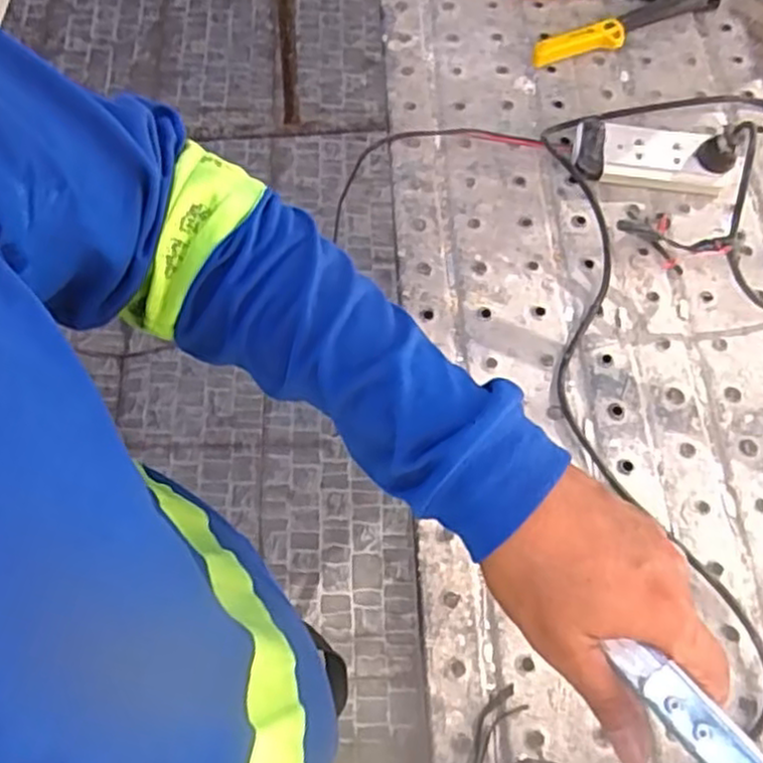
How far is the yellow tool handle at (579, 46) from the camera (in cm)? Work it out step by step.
Edge pixels: (532, 53), (625, 31)
Actual size ≈ 10.5 cm
Size in the image = sqrt((625 - 532)^2 + (53 - 31)^2) = 96 px
Focal length ≈ 740 px
Depth = focal length * actual size / size in the image = 740 * 10.5 / 96 = 80.9 cm
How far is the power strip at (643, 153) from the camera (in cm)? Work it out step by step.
Edge pixels: (571, 147), (734, 167)
Actual size ≈ 16.4 cm
Size in the image = sqrt((734 - 571)^2 + (167 - 147)^2) = 164 px
Depth = focal length * actual size / size in the image = 740 * 16.4 / 164 = 74.0 cm
